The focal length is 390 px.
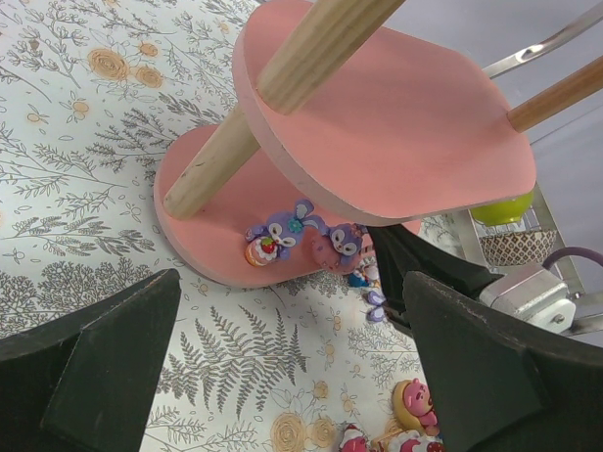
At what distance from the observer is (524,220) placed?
2.598 ft

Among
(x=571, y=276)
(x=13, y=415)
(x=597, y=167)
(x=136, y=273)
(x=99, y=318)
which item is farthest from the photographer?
(x=597, y=167)

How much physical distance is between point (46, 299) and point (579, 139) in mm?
1012

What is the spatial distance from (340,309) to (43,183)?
0.322 metres

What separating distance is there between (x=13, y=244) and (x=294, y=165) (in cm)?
23.0

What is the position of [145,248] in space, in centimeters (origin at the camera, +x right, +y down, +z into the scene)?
(-14.1, 2.0, 34.2)

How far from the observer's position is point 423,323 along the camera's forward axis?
5.06 inches

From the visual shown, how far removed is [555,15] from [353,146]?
2.288 ft

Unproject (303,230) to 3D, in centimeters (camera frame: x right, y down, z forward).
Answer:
(0.2, 0.4, 34.7)

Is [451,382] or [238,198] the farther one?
[238,198]

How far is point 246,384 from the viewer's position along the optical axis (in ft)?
1.144

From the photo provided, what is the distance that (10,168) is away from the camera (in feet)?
0.991

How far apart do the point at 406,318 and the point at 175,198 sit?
0.700 ft

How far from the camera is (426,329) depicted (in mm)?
126

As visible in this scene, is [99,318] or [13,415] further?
[99,318]

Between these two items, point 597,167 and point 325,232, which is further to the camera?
point 597,167

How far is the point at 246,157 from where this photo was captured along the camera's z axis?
26.1cm

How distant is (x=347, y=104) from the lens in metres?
0.264

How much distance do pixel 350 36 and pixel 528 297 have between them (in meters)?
0.170

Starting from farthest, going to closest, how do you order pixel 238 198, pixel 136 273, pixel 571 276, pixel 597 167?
pixel 597 167
pixel 571 276
pixel 238 198
pixel 136 273

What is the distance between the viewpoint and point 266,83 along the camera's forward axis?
0.210m

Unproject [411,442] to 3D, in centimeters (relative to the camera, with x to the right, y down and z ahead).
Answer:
(11.1, 21.9, 38.3)

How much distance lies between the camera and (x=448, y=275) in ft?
0.928
